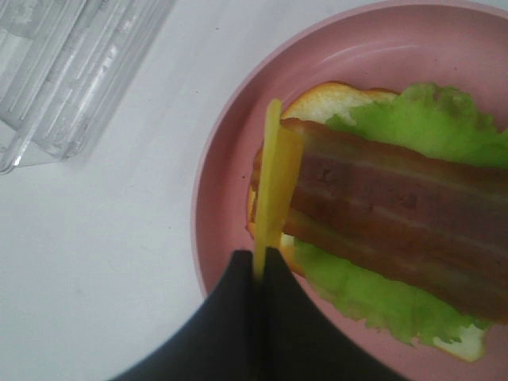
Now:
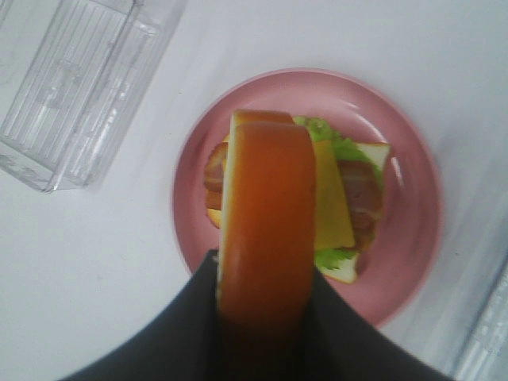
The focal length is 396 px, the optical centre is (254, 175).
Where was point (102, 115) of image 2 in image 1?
[95, 55]
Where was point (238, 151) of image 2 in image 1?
moved
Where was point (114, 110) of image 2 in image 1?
[114, 49]
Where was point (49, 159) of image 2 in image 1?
[14, 115]
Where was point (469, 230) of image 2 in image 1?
out of view
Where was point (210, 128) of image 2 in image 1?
[263, 91]
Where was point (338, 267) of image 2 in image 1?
[459, 338]
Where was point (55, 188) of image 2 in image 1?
[17, 163]
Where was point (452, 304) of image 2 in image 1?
out of view
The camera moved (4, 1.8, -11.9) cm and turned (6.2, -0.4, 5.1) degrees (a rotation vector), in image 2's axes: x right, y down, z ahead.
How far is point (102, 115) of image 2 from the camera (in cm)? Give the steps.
In image 1: (95, 55)
Lens distortion: small
Corrected for the turn = (95, 55) rotated by (-6.2, 0.4, -5.1) degrees = (94, 115)
Parallax in x = 94 − 102 = -8 px, too small to triangulate
Depth ≈ 37.8 cm
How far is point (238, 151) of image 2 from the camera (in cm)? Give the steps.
In image 1: it moved, so can't triangulate
Depth ≈ 8.8 cm
